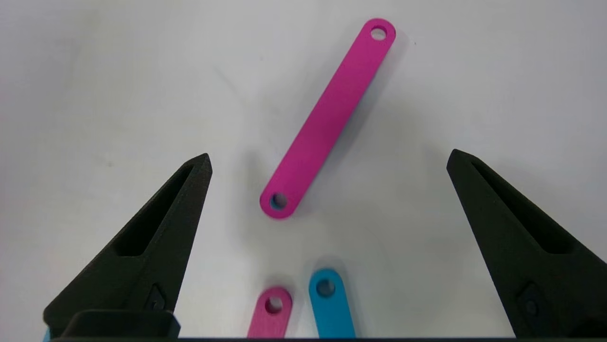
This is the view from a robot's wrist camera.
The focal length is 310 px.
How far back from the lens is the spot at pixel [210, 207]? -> Estimated at 17.5 cm.
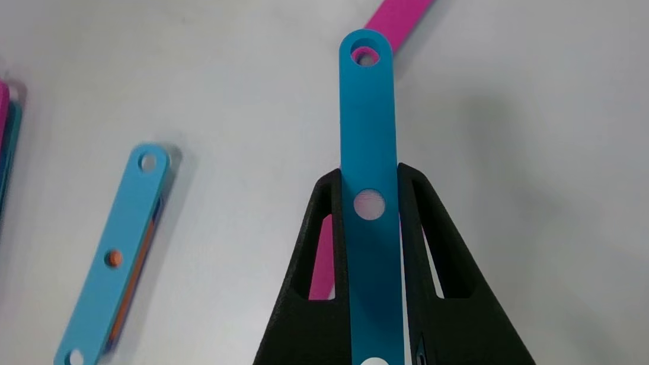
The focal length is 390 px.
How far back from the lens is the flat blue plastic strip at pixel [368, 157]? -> Estimated at 12.3 cm.
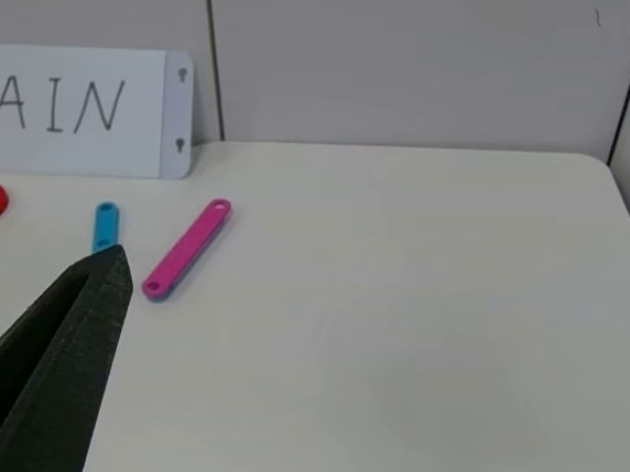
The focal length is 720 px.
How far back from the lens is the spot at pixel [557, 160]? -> Estimated at 71.0 cm.
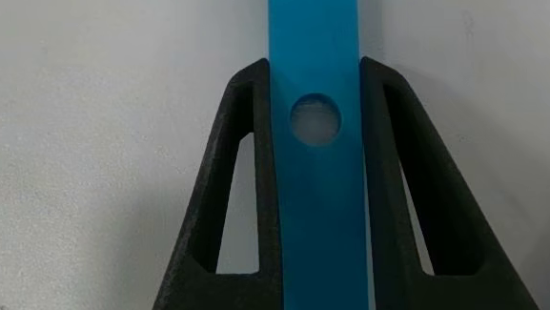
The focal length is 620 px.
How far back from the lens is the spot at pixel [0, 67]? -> Estimated at 12.2 cm.
